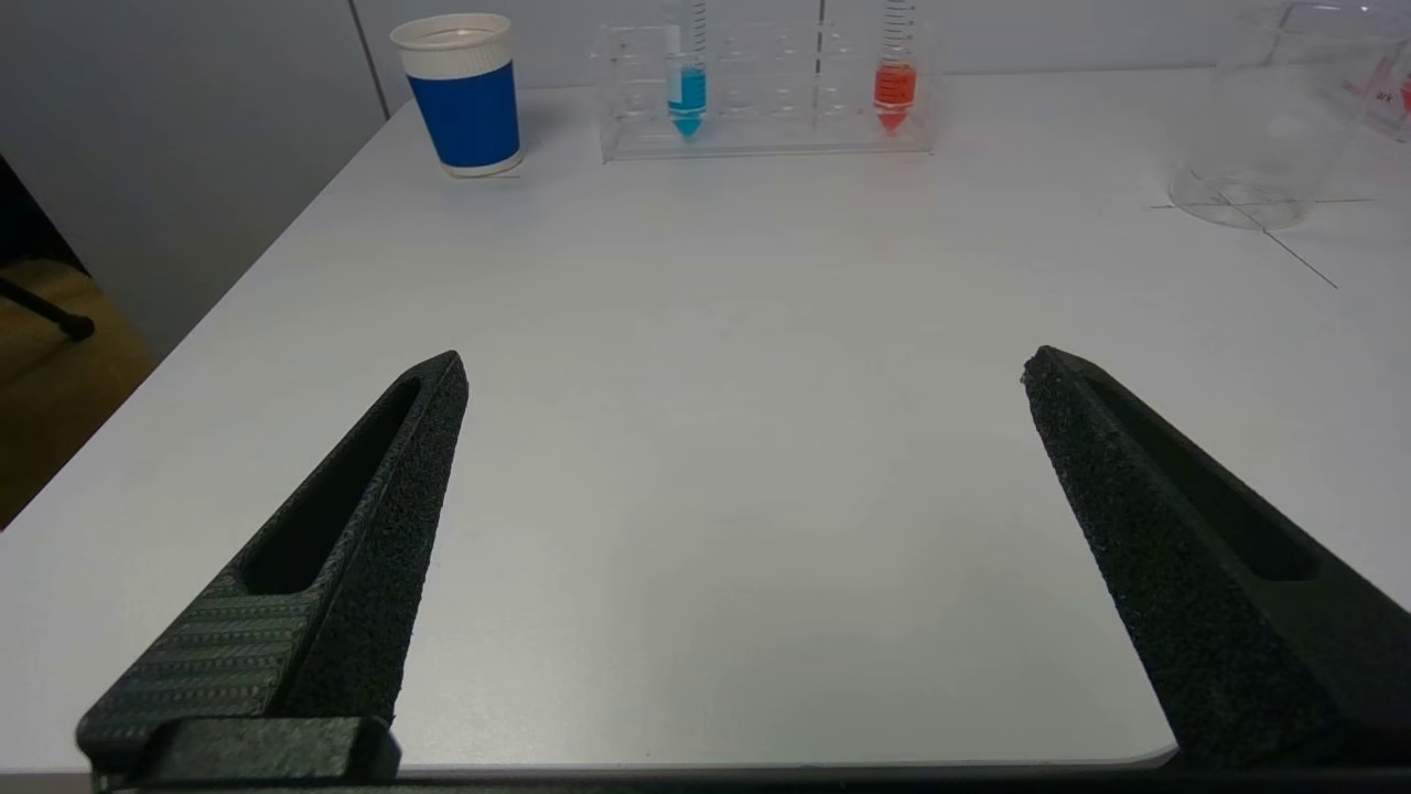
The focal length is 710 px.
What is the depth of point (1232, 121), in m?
0.424
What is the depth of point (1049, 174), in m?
0.489
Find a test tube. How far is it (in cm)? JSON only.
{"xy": [678, 95], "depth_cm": 51.3}
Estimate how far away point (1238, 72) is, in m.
0.414
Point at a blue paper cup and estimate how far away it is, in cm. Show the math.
Position in the image: (458, 53)
Edges: (417, 99), (514, 91)
Size in the image = √((514 − 417)² + (99 − 91)²) = 97 px
True size ≈ 6.5 cm
Depth = focal length × true size ÷ size in the image = 710 × 6.5 ÷ 97 = 47.6 cm
